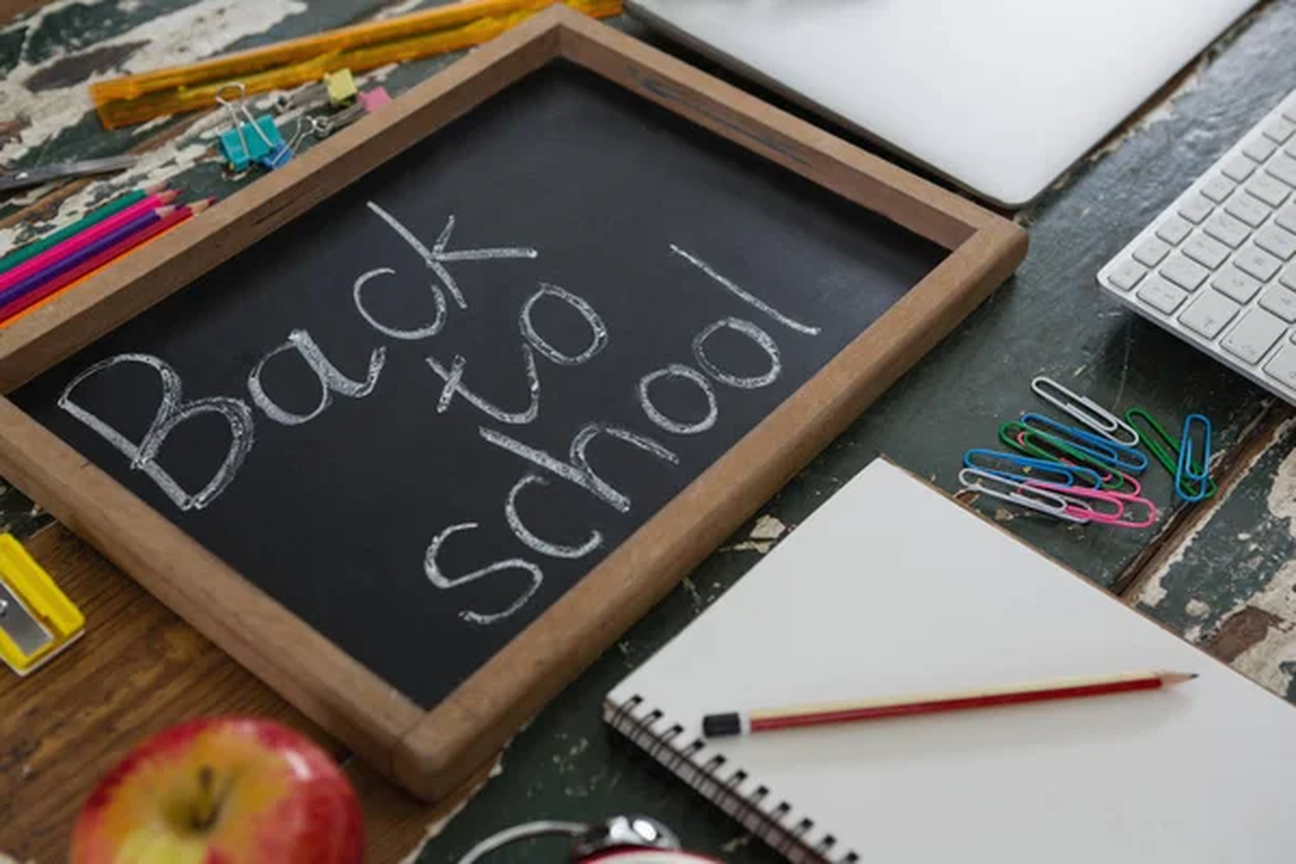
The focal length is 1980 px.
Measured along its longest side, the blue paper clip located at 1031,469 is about 5.1 cm.
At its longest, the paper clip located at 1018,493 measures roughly 4.9 cm.
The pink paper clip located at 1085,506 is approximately 1.1 cm in width.
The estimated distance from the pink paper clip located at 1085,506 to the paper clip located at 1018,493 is 2.4 cm.
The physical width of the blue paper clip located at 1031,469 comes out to 0.9 cm.
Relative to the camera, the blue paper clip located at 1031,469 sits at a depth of 73.4 cm.
